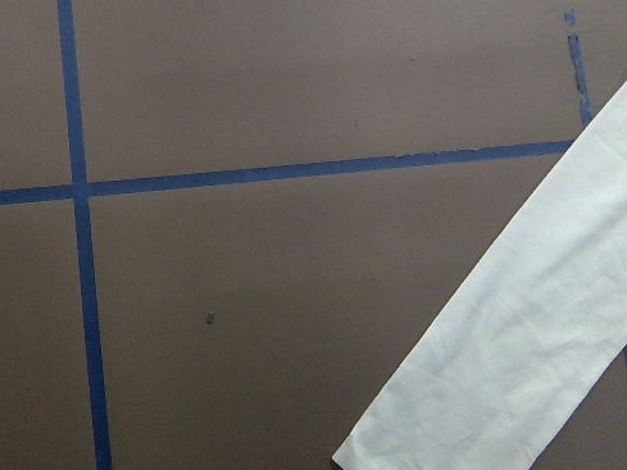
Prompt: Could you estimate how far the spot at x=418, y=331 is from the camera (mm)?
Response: ~448 millimeters

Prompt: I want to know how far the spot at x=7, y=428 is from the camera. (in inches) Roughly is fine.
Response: ~15 inches

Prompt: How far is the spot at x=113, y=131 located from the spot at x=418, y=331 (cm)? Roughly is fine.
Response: ~26 centimeters

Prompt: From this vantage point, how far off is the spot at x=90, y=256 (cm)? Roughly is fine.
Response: ~40 centimeters

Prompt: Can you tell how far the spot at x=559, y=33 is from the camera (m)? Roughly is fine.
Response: ~0.50 meters

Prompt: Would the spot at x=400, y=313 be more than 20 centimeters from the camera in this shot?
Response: yep

